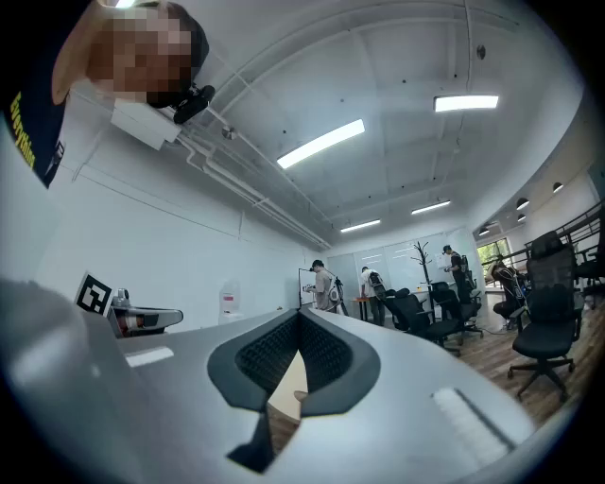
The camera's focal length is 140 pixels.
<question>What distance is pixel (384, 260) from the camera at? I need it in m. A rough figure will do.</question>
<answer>4.54 metres.</answer>
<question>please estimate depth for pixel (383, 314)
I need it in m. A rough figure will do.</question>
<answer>3.28 metres.</answer>
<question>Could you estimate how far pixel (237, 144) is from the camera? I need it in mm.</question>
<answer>2163 millimetres.</answer>
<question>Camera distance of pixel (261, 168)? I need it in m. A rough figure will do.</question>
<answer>2.81 metres.</answer>
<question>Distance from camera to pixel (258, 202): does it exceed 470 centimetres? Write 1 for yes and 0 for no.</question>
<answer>0</answer>
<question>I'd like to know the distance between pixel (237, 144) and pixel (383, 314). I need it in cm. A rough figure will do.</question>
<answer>512 centimetres.</answer>
